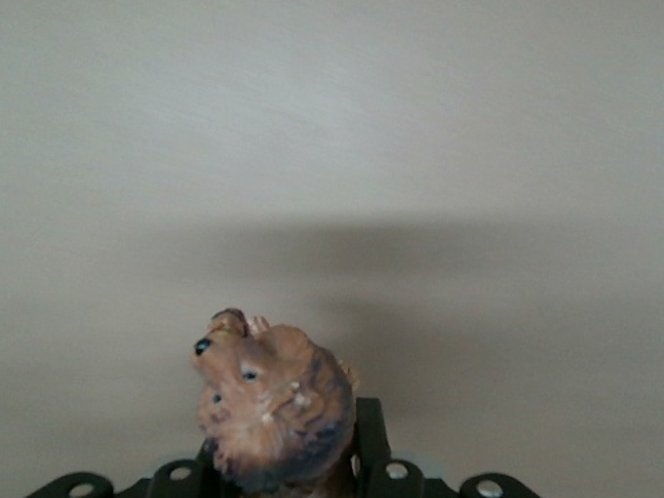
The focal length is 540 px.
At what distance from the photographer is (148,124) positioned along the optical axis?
0.268 m

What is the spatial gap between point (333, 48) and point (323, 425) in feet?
0.658

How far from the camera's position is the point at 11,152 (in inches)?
10.64

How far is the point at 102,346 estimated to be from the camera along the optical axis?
0.287 metres

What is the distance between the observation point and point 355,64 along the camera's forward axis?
26.4cm

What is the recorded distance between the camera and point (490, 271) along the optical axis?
0.281 meters

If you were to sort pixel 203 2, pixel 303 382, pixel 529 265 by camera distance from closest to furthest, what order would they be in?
pixel 303 382 < pixel 203 2 < pixel 529 265

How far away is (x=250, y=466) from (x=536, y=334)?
21.7 centimetres

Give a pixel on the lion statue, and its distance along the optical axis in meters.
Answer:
[274,409], 0.114 meters

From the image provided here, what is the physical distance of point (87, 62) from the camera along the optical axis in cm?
26.3

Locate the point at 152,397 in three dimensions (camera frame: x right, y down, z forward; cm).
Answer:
(-9.7, 8.0, 29.2)

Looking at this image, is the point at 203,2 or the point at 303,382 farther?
the point at 203,2

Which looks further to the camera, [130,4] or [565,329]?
[565,329]

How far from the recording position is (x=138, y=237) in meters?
0.277

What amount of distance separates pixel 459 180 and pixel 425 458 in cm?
15.0

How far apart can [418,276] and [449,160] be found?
2.44 inches

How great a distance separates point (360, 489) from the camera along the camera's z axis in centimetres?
12.5

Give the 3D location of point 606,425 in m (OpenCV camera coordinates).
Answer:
(0.151, 0.097, 0.295)
